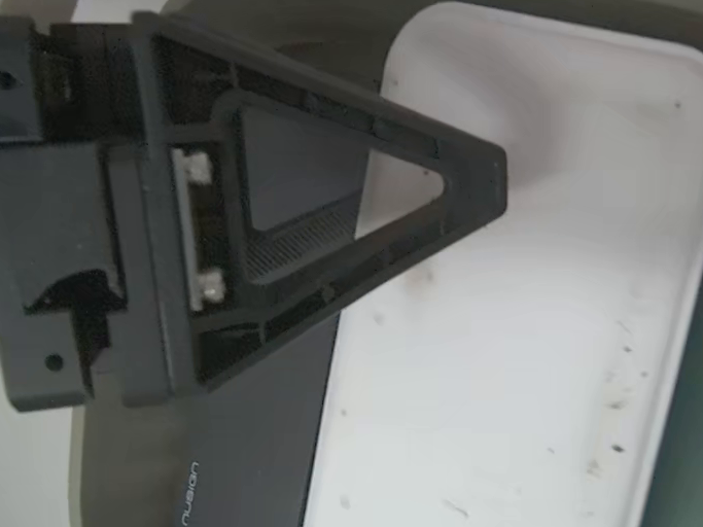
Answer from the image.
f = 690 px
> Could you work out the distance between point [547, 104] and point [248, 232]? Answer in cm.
8.2 centimetres.
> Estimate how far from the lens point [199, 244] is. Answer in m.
0.135 metres.
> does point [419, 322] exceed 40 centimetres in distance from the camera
No.
